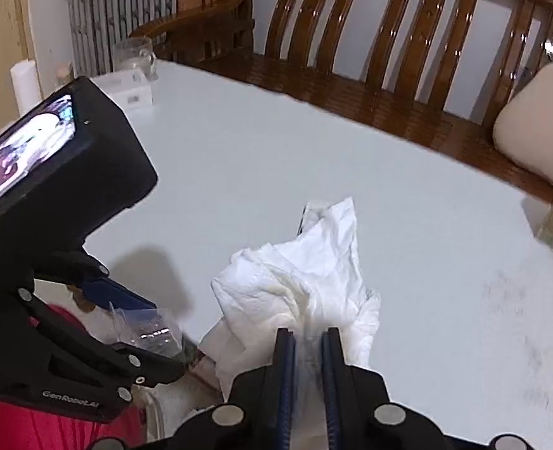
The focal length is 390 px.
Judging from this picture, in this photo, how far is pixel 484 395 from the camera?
0.982 ft

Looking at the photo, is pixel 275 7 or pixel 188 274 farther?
pixel 275 7

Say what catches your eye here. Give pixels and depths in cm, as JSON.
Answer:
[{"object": "wooden bench", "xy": [404, 49], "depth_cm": 130.5}, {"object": "crumpled white tissue", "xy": [303, 277], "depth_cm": 13.8}]

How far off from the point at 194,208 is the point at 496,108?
118.1 cm

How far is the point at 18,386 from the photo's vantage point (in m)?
0.108

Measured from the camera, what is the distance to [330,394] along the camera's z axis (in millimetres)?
86

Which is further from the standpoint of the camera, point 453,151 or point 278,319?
point 453,151

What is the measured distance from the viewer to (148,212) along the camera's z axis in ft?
1.543

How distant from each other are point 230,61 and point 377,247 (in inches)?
53.86

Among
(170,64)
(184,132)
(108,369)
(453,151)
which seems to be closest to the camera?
(108,369)

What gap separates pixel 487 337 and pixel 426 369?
8.4 centimetres

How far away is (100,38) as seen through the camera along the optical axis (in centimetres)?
119.7

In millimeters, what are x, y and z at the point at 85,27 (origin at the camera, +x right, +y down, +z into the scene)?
(-691, -704, 1141)

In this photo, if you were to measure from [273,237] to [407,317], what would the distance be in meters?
0.173

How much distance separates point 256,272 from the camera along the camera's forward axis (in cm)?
14.4

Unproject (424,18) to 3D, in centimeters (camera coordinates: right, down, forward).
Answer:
(52.2, -77.0, 121.5)

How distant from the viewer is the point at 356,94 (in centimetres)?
134.9

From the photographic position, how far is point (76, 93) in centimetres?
13.3
